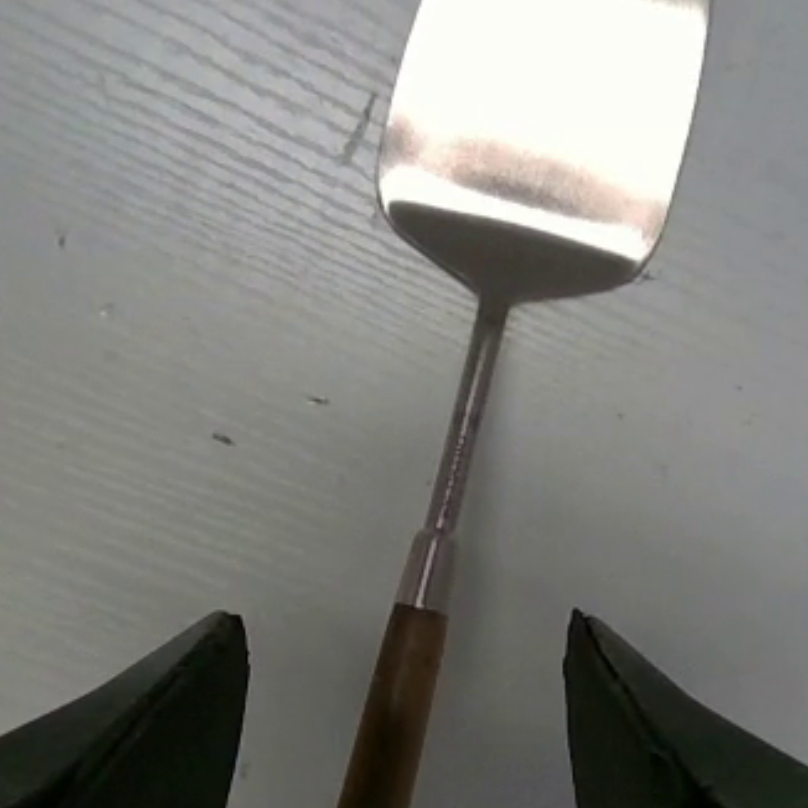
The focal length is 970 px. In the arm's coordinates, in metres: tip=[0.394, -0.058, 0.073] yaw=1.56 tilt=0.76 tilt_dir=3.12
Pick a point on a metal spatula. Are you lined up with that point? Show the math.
Metal spatula: pixel (546, 92)
Spot straight below the gripper: (412, 576)
Error right in the image ≈ 0.027 m
Error up in the image ≈ 0.098 m
Image right, in the arm's axes = (cos(yaw), sin(yaw)) = (cos(1.56), sin(1.56)) = (0.011, 1.000)
Image up, in the arm's axes = (-sin(yaw), cos(yaw)) = (-1.000, 0.011)
Move = error right * image right + error up * image up = 0.027 * (0.011, 1.000) + 0.098 * (-1.000, 0.011) = (-0.098, 0.028) m
New position = tip + move = (0.394, -0.058) + (-0.098, 0.028) = (0.296, -0.030) m
Length of the move = sqrt((-0.098)^2 + 0.028^2) = 0.102 m
Lined up (within 0.02 m)? 0.102 >= 0.02, so no
